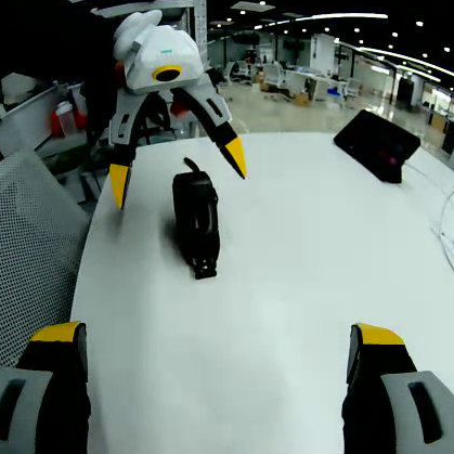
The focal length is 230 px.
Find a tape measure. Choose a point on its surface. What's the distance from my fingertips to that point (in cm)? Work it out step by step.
Where the fingertips would meet: at (224, 317), depth ≈ 12.5 cm
Tape measure: at (195, 220), depth ≈ 23.6 cm
Ahead = object depth - fingertip depth = 23.6 - 12.5 = 11.1 cm
Right of the fingertips ≈ -2.7 cm
Down from the fingertips ≈ -5.4 cm
Distance = √(ahead² + right² + down²) = √(11.1² + (-2.7)² + (-5.4)²) = 12.6 cm
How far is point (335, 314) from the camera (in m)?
0.199
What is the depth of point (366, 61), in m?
3.754
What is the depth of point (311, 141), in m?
0.551
